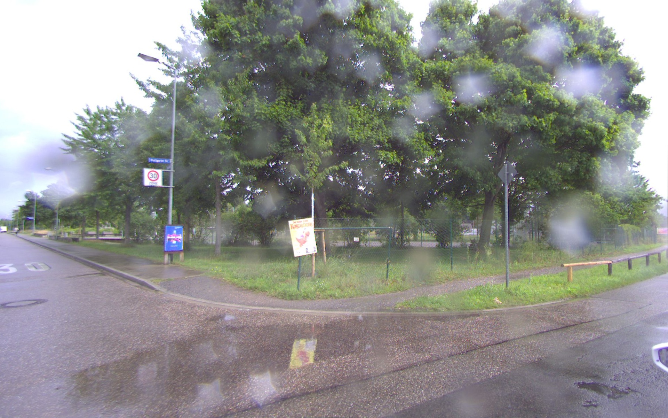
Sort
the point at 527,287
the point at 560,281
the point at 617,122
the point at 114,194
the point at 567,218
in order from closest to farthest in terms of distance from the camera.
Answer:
the point at 527,287, the point at 560,281, the point at 617,122, the point at 114,194, the point at 567,218

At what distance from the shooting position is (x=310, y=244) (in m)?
8.05

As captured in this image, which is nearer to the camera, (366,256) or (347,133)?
(347,133)

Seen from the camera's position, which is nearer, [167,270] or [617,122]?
[167,270]

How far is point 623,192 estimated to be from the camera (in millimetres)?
30953

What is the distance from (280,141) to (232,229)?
22.7 m

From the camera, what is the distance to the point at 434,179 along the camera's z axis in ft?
89.6

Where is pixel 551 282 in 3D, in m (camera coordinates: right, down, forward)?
(5.61, 1.77, 8.95)

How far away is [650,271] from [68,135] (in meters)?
32.3

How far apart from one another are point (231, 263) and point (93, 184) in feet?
61.8

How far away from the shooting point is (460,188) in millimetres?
26948

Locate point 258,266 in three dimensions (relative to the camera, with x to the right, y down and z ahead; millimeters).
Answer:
(-2472, 1664, 10800)

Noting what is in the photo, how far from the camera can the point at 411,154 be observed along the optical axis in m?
15.5

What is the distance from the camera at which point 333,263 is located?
34.4 ft

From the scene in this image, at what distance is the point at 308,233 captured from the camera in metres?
8.08

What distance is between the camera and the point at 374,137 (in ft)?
44.3

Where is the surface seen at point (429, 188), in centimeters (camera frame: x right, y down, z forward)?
(734, -170, 2701)

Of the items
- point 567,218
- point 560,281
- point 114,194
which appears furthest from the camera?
point 567,218

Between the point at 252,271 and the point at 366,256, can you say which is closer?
the point at 252,271

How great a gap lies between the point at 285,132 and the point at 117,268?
7534mm

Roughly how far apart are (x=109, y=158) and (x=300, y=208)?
14.1 m

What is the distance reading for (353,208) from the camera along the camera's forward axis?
1967cm

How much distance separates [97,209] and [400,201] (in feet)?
94.6
